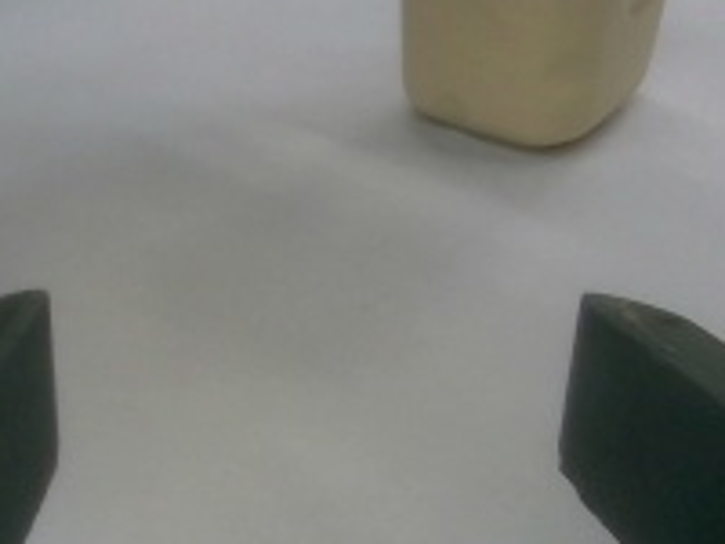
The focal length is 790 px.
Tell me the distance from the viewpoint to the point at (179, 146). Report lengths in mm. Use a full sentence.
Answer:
Looking through the camera, the point at (179, 146) is about 344 millimetres away.
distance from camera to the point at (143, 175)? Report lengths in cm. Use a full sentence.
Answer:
In camera coordinates, the point at (143, 175) has a depth of 32.6 centimetres.
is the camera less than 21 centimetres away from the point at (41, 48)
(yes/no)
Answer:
No.
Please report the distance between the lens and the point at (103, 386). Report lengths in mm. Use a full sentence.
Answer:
The point at (103, 386) sits 232 millimetres from the camera.
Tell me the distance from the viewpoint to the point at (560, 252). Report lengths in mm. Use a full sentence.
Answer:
Relative to the camera, the point at (560, 252) sits at a depth of 282 millimetres.
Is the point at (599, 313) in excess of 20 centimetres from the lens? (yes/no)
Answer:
No.
